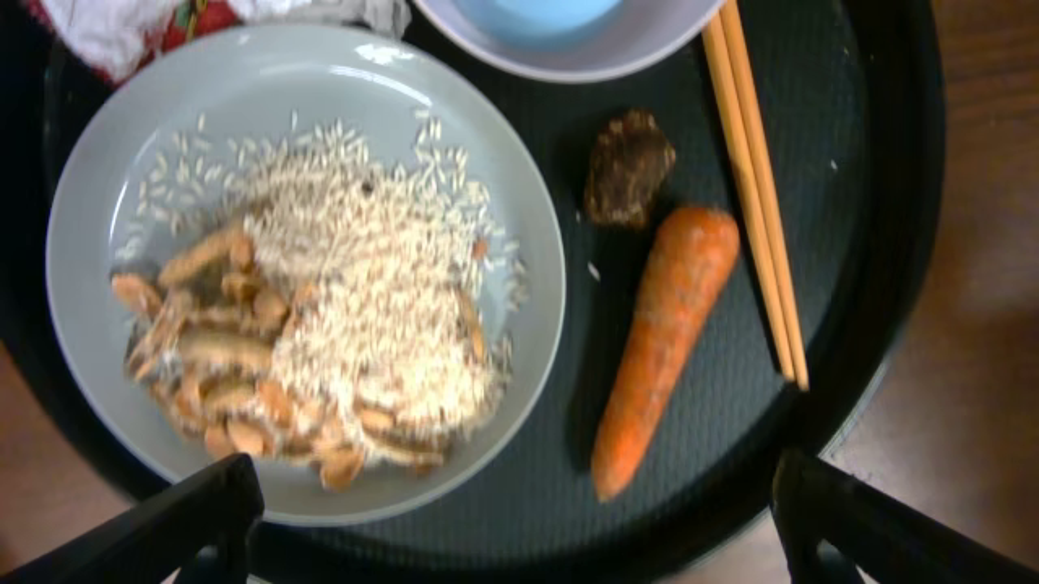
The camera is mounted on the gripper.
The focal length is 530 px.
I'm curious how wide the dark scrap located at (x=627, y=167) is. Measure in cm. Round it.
around 3 centimetres
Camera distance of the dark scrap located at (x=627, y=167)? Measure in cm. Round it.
around 19 centimetres
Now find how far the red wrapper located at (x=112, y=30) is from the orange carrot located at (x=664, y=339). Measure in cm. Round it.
around 23 centimetres
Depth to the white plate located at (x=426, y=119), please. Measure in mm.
around 204 millimetres
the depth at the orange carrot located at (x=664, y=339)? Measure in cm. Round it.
around 20 centimetres
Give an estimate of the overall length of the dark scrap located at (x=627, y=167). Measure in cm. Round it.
around 5 centimetres
